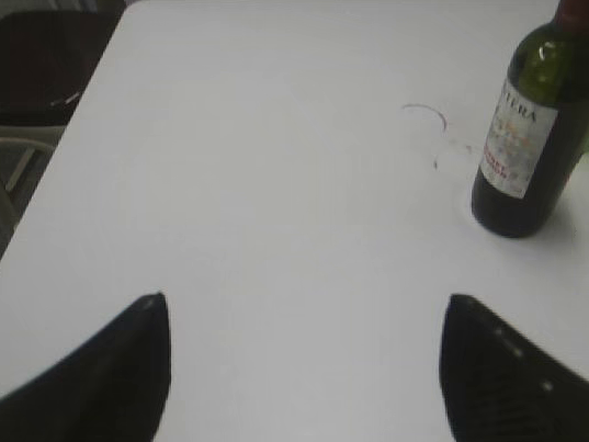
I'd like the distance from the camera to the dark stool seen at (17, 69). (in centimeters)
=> 95.1 centimetres
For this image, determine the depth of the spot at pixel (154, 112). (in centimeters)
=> 52.1 centimetres
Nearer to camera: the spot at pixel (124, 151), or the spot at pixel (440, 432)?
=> the spot at pixel (440, 432)
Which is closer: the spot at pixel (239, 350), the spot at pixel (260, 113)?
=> the spot at pixel (239, 350)
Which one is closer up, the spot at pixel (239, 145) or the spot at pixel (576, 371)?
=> the spot at pixel (576, 371)
